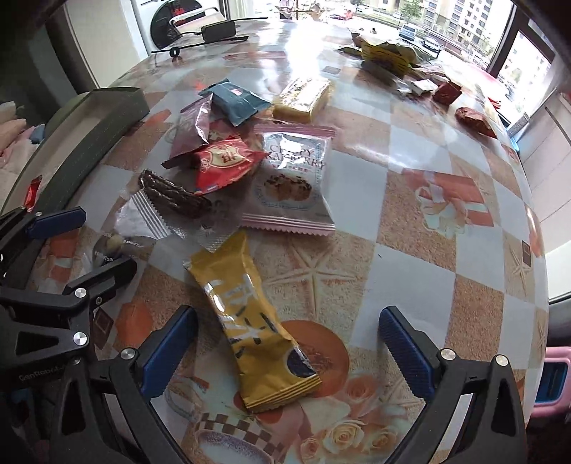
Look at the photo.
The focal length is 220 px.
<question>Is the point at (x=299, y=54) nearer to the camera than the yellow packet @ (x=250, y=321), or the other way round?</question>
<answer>It's the yellow packet @ (x=250, y=321).</answer>
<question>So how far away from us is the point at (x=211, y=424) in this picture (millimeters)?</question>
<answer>Roughly 83 millimeters.</answer>
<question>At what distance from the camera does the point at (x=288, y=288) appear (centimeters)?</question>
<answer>Maybe 11.6 centimeters.</answer>
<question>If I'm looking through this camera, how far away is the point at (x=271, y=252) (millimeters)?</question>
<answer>123 millimeters.</answer>
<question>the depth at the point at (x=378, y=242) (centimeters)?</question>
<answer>Somewhere near 12.5 centimeters.</answer>
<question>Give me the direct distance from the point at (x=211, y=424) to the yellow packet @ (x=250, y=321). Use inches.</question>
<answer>About 2.6 inches, straight-line.</answer>
